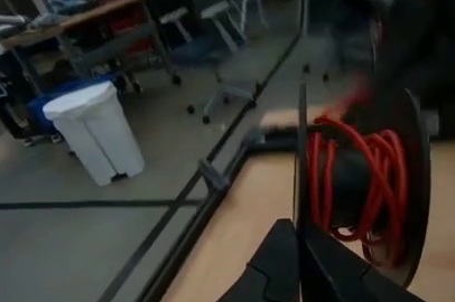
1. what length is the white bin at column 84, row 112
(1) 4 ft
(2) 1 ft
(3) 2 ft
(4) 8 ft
(3) 2 ft
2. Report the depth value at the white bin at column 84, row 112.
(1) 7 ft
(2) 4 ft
(1) 7 ft
